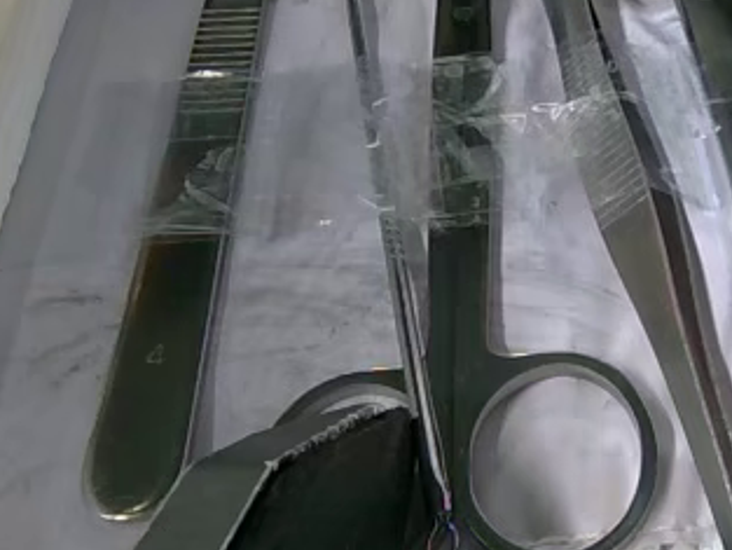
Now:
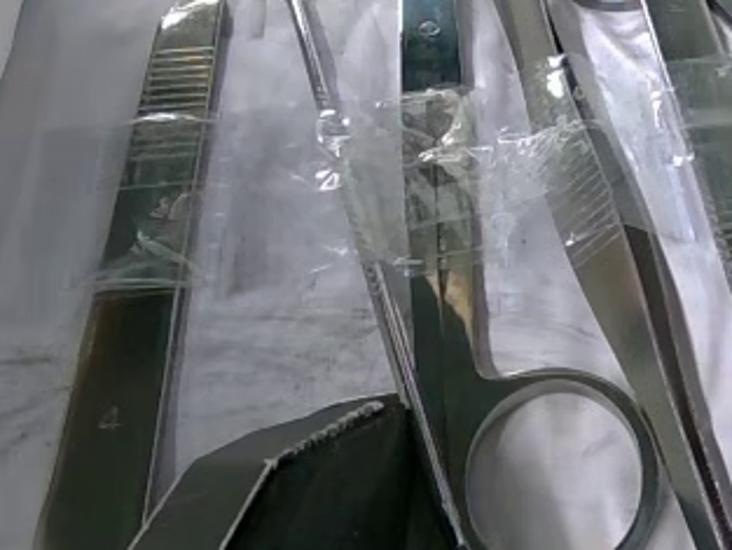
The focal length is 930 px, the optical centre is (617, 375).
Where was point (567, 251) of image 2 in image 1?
[594, 213]
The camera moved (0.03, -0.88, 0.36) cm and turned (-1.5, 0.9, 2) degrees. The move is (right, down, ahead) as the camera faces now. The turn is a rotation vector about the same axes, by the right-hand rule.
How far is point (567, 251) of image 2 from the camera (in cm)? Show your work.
Same point in image 1: (594, 213)
Lens distortion: small
With the camera's turn undone = (594, 213) rotated by (1.5, -0.9, -2) degrees = (573, 189)
Disparity in y = 189 - 251 = -62 px
Pixels from centre = 189 - 375 = -186 px
Depth = (focal length · move down - pixels from centre · move ahead) / disparity = (930 · (-0.88) - (-186) · 0.36) / (-62) = (-818.4 - (-66.96)) / (-62) = -751.44 / (-62) = 12.1 cm
